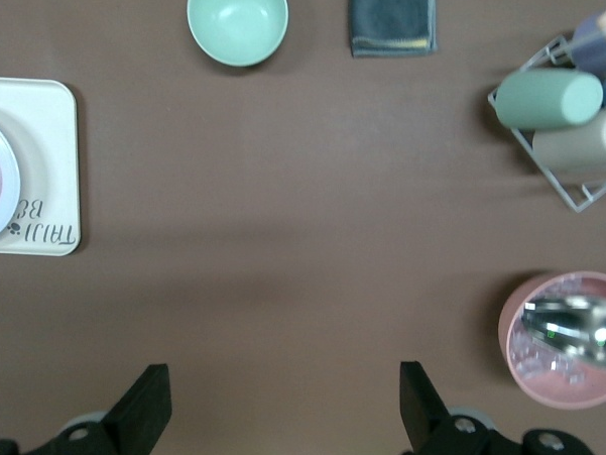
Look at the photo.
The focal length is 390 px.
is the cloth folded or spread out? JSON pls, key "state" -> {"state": "folded"}
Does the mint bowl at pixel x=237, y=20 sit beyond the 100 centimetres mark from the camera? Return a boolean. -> false
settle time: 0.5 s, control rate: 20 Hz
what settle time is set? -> The settle time is 0.5 s.
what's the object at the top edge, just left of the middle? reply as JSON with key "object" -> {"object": "mint bowl"}
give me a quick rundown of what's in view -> A brown tabletop seen from above, with dark gripper fingers at the bottom edge. There's a mint bowl and a folded blue-grey cloth near the top, a white tray with lettering on the left, and a white wire rack holding cups at the upper right. A pink bowl with clear pieces and a shiny metal utensil sits at the lower right.
